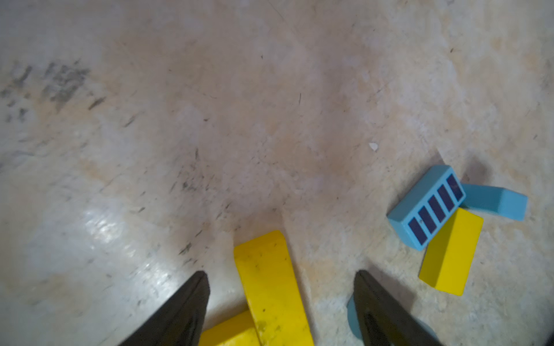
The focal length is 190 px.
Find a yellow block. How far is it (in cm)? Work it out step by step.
Pixel: (267, 257)
Edge pixels: (247, 301), (298, 287)
Span in the image = √((298 - 247)² + (301 - 287)²) = 53 px
True span ≈ 3.0 cm
Depth = focal length × true span / span in the image = 190 × 3.0 / 53 = 10.8 cm
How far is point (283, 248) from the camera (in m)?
0.112
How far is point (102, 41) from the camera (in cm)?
9.6
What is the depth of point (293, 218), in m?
0.127
